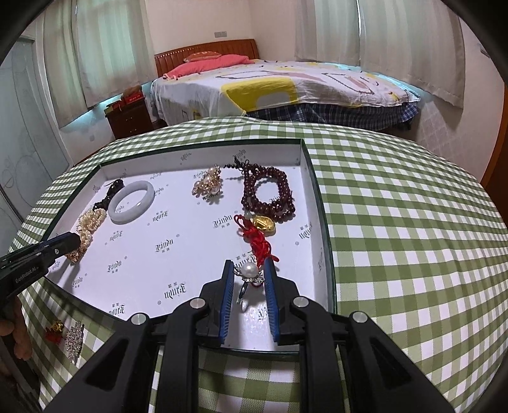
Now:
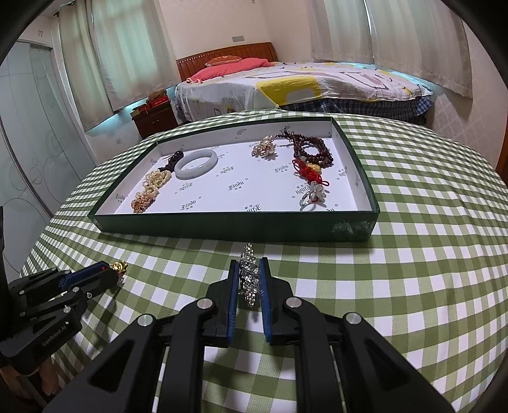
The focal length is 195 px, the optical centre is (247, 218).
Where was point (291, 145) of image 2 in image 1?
[243, 178]
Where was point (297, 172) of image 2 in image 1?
[241, 229]
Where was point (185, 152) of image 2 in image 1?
[126, 181]
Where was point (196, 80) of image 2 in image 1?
[172, 77]
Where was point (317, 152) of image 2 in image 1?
[276, 193]
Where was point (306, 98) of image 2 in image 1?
[280, 102]
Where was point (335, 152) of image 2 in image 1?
[301, 192]
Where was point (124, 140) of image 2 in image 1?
[98, 138]
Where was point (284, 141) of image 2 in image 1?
[236, 173]
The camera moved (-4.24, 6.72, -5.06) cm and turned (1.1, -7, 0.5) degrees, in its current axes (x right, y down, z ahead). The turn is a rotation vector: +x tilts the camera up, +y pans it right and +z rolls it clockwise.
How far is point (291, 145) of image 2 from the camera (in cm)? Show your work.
In image 1: (243, 178)
Lens distortion: too large to triangulate
Depth by eye ≈ 27.3 cm
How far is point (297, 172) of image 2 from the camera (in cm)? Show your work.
In image 1: (241, 229)
Lens distortion: small
With the camera's turn undone = (241, 229) rotated by (-1.1, 7, -0.5) degrees = (265, 233)
Parallax in y = 233 − 172 = 61 px
Pixels from centre = 233 − 218 = 15 px
Depth = (focal length × move down − pixels from centre × move ahead) ÷ parallax = (195 × 6.72 − 15 × (-5.06)) ÷ 61 = (1310.4 − (-75.9)) ÷ 61 = 1386.3 ÷ 61 = 22.7 cm
